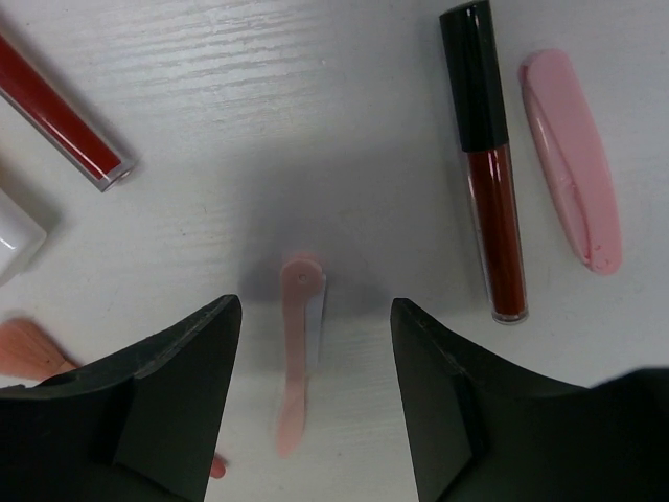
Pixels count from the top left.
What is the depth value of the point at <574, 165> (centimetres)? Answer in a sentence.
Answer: The camera sees the point at <574, 165> at a depth of 12.7 centimeters.
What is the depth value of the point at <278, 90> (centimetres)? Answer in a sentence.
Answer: The camera sees the point at <278, 90> at a depth of 12.2 centimeters.
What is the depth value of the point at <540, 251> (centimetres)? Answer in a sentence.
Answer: The camera sees the point at <540, 251> at a depth of 14.4 centimeters.
